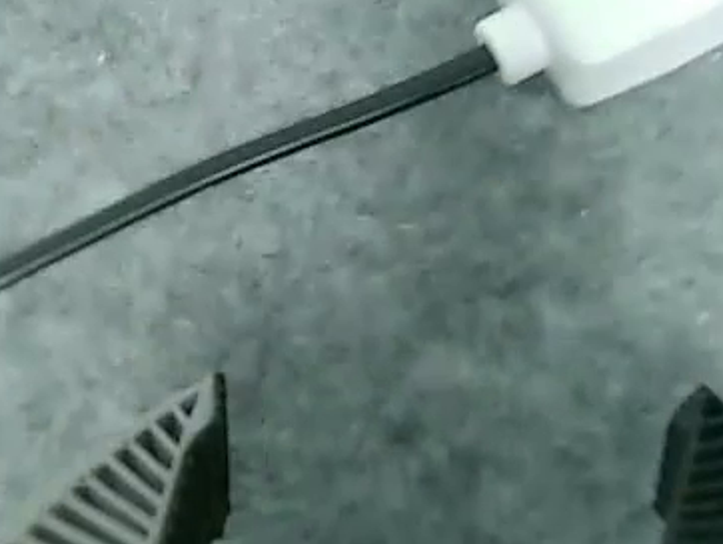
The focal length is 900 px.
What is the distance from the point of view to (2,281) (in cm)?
14.5

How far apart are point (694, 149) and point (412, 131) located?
1.60 inches

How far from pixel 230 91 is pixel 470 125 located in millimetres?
39

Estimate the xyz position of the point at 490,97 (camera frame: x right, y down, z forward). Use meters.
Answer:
(0.020, -0.027, 0.138)

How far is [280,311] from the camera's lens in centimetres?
13.7

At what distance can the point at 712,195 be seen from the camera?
13.1 cm

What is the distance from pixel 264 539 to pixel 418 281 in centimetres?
4.4

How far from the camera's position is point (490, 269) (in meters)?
0.134

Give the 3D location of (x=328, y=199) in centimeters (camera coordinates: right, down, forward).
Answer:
(-0.5, -1.1, 13.8)

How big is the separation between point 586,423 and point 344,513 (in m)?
0.037

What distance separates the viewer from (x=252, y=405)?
13.6 cm

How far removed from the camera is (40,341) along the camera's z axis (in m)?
0.142

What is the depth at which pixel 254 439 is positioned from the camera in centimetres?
13.5

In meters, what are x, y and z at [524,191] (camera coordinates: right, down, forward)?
(0.024, -0.012, 0.135)

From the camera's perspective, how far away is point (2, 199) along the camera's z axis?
0.482 feet

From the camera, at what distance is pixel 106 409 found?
0.457ft

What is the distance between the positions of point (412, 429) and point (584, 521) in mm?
26

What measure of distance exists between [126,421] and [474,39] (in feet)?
0.262
